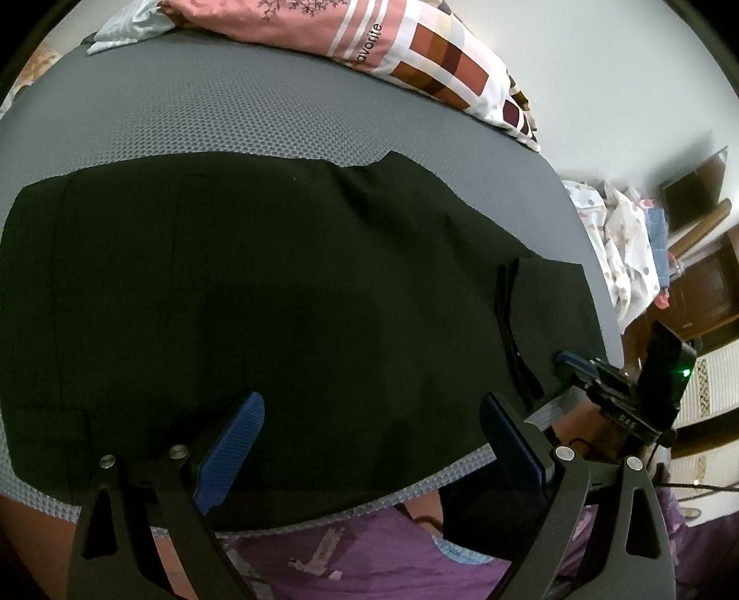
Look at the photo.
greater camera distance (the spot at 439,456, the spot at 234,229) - The spot at 439,456
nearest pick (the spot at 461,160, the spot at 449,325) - The spot at 449,325
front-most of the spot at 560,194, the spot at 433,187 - The spot at 433,187
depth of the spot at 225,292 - 11.5 cm
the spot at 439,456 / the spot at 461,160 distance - 33.4 cm
